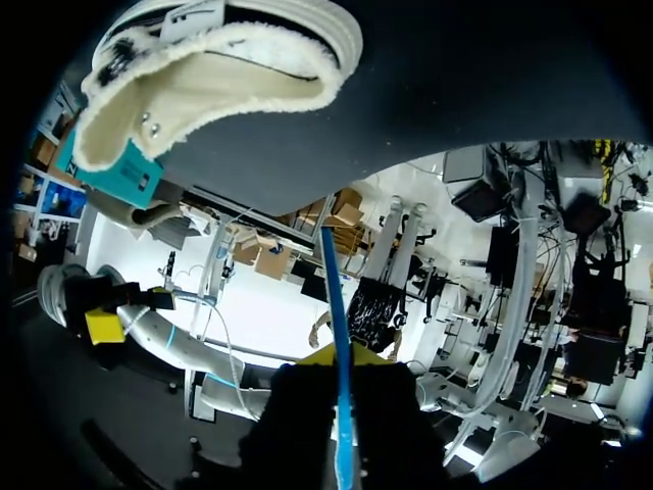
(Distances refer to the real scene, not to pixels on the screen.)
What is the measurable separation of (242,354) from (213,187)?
10.816ft

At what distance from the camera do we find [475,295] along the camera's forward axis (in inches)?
158.95

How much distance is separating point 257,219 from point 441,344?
14.743 feet

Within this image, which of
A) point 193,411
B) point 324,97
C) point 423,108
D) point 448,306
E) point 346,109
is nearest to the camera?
point 324,97

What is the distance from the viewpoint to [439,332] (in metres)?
4.090

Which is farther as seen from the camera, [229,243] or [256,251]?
[256,251]

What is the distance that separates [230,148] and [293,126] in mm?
156

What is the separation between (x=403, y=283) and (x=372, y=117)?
5.669 feet

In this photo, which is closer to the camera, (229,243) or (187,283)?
(229,243)

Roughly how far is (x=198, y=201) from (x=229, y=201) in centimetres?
22.1

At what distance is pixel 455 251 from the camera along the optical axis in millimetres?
2633

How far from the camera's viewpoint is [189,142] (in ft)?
0.890

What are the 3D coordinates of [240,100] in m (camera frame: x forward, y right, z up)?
(0.102, -0.067, 0.108)

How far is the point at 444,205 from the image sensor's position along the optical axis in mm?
1674

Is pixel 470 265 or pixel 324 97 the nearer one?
pixel 324 97

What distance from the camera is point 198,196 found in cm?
111.6

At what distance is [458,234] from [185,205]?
2.527 meters

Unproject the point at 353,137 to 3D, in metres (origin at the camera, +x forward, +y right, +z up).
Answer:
(0.190, 0.013, 0.124)

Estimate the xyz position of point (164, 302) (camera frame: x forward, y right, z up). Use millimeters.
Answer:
(176, -196, -46)

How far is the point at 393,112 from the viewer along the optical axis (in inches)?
5.47

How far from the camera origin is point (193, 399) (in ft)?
3.699

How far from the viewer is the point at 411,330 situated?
383.3cm

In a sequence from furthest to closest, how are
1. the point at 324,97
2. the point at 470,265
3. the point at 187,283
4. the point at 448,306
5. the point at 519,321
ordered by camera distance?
the point at 448,306, the point at 470,265, the point at 187,283, the point at 519,321, the point at 324,97
